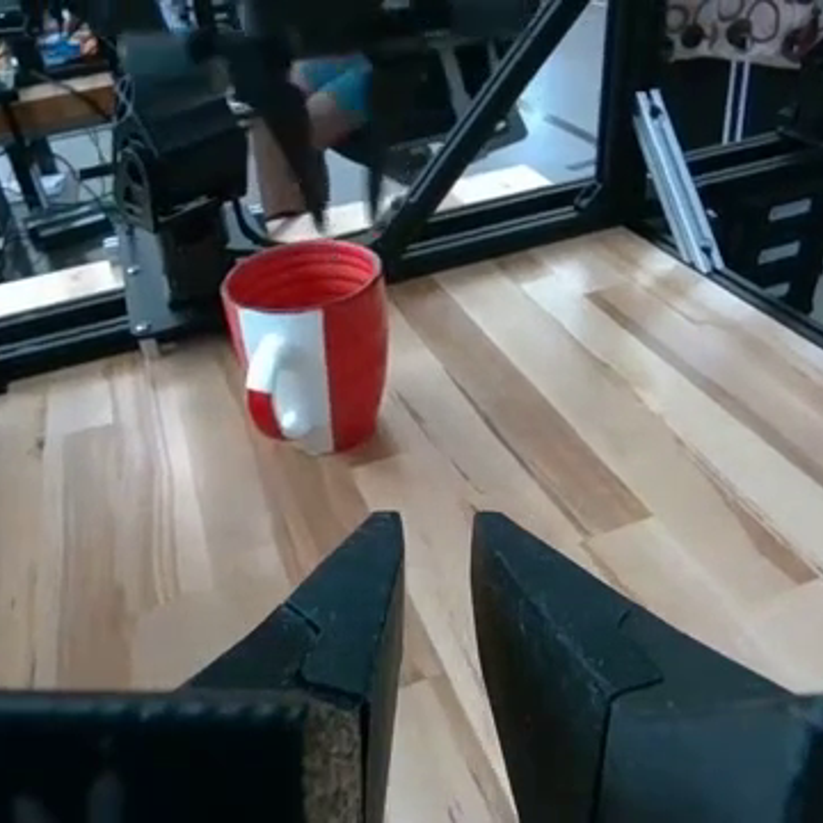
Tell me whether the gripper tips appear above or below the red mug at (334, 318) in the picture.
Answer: Below.
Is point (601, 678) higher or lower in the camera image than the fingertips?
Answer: Lower.
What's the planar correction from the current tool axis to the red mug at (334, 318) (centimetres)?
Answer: 3.3 cm left, 2.7 cm down.
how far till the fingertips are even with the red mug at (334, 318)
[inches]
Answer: 11.0 in.
